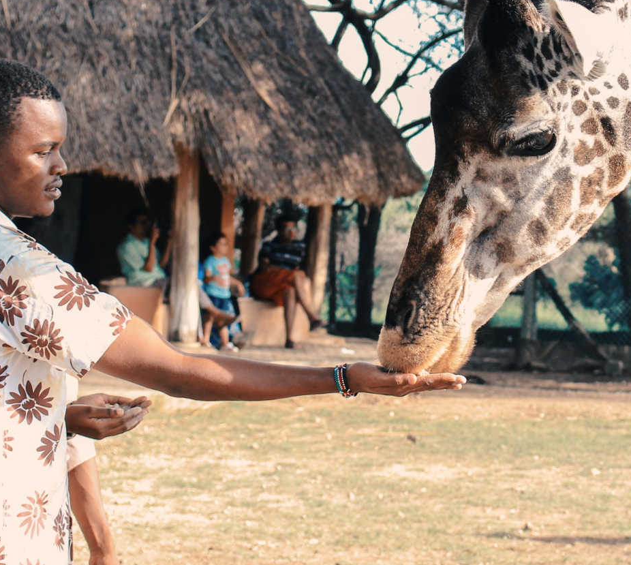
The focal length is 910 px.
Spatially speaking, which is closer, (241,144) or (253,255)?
(241,144)

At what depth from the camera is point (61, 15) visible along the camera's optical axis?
9.11 meters

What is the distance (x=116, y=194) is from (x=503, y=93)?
10.9 meters

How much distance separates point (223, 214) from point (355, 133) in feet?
6.17

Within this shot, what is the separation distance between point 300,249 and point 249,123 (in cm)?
235

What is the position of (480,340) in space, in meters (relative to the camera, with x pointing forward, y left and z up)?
(13.93, -2.53, -0.88)

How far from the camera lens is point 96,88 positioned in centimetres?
908

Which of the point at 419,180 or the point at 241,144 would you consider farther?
the point at 419,180

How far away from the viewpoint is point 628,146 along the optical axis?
2352mm

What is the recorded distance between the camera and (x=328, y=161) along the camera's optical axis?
10271 mm

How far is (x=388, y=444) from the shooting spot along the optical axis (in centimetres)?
828

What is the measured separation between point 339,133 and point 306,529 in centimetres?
605

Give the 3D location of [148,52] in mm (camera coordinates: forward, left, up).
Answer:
(9473, 1754, 2424)

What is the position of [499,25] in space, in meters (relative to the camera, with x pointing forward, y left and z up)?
(2.18, -0.45, 0.62)

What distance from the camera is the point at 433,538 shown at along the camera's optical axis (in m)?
5.37

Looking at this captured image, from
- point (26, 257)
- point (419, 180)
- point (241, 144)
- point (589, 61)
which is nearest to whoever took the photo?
point (26, 257)

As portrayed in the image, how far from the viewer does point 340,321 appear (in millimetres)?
16209

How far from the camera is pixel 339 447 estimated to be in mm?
8130

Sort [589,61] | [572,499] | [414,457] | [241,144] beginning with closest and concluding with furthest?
[589,61]
[572,499]
[414,457]
[241,144]

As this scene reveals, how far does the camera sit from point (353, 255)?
75.4ft

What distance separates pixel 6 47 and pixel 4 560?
8.07m

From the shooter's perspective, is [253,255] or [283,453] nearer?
[283,453]

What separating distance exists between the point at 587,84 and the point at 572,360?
37.0 ft
